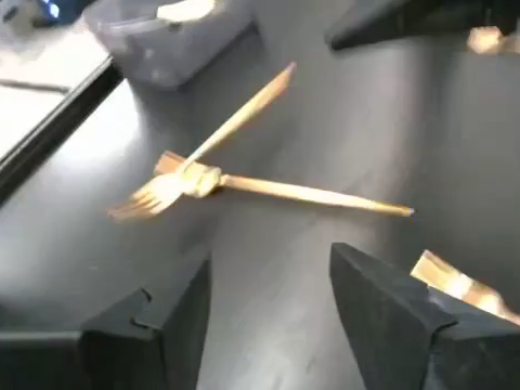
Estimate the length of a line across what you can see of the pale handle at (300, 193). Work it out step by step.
Physical size ≈ 15.7 cm
Edges: (221, 180), (413, 212)
Size in the image = √((413 - 221)² + (212 - 180)²) = 195 px
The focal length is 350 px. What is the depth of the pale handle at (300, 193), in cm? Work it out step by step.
Distance = focal length · physical size / size in the image = 350 · 15.7 / 195 = 28.2 cm
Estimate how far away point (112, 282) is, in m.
0.28
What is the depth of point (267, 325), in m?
0.23
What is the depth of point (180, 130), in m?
0.38
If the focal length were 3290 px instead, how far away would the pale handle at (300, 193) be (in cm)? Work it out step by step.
Distance = focal length · physical size / size in the image = 3290 · 15.7 / 195 = 264.9 cm
